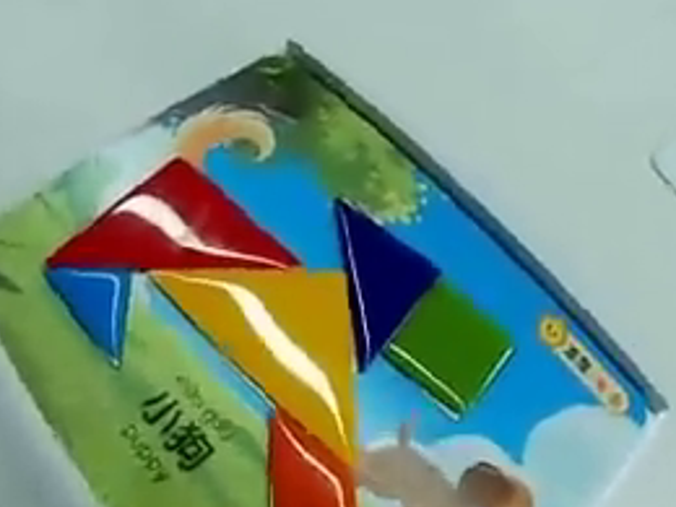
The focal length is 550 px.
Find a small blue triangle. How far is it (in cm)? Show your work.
Location: (391, 274)
Edges: (348, 285), (438, 271)
Size in the image = sqrt((438 - 348)^2 + (285 - 271)^2) = 91 px
Actual size: about 3.0 cm
Depth = focal length * actual size / size in the image = 550 * 3.0 / 91 = 18.1 cm
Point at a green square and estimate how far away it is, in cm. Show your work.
Location: (448, 344)
Edges: (410, 314), (491, 384)
Size in the image = sqrt((491 - 410)^2 + (384 - 314)^2) = 107 px
Actual size: about 3.4 cm
Depth = focal length * actual size / size in the image = 550 * 3.4 / 107 = 17.5 cm
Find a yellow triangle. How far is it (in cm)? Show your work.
Location: (282, 321)
Edges: (245, 371), (343, 274)
Size in the image = sqrt((343 - 245)^2 + (371 - 274)^2) = 138 px
Actual size: about 4.3 cm
Depth = focal length * actual size / size in the image = 550 * 4.3 / 138 = 17.1 cm
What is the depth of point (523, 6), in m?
0.287
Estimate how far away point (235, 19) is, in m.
0.250
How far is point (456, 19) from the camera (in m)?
0.271
